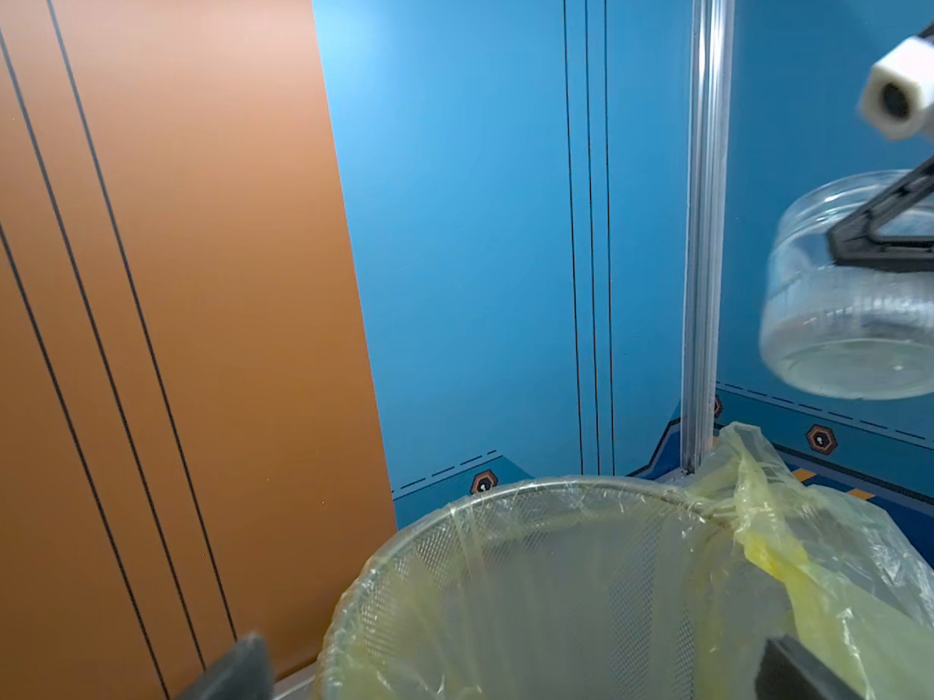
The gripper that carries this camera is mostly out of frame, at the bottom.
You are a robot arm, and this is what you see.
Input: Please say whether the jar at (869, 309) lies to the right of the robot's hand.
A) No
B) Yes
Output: B)
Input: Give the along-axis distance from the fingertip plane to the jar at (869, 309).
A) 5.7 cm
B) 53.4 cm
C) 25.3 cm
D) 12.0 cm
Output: D)
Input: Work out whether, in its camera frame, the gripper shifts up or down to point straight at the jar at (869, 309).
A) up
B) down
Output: A)
